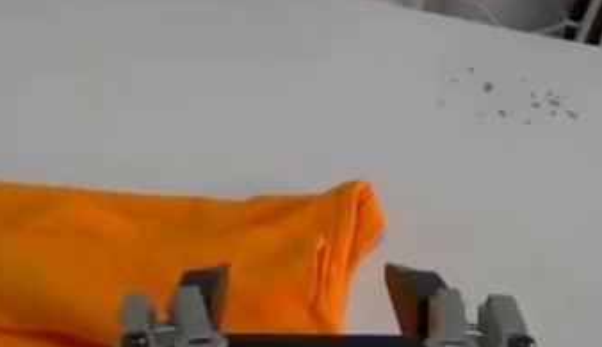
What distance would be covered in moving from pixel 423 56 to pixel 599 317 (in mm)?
296

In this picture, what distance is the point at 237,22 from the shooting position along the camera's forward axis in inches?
21.57

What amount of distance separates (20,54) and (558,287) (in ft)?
1.362

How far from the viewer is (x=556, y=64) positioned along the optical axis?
1.830ft

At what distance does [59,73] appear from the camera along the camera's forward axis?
1.422 feet

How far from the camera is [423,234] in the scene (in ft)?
1.134

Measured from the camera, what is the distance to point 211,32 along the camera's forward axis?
52.3 centimetres

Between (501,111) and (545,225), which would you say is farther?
(501,111)

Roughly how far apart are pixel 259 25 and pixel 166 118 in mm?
181

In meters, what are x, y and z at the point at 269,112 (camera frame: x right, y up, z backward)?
(-0.023, 0.045, -0.428)

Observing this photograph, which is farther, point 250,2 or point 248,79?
point 250,2

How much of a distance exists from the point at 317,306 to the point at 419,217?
0.341ft

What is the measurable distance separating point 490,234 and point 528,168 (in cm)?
8.5

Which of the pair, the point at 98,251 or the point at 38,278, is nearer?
the point at 38,278

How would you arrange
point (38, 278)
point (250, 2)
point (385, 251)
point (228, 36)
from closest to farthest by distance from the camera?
point (38, 278) → point (385, 251) → point (228, 36) → point (250, 2)

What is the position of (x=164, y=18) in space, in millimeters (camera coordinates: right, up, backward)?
(-128, 145, -535)

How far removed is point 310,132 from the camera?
1.362ft

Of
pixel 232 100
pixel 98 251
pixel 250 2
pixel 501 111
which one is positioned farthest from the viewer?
pixel 250 2

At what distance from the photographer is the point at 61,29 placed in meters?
0.493

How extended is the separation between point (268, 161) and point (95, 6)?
0.278m

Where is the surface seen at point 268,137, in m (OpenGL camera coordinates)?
(-0.023, 0.025, -0.402)

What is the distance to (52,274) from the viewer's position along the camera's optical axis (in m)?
0.271

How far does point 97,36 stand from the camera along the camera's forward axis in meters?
0.489
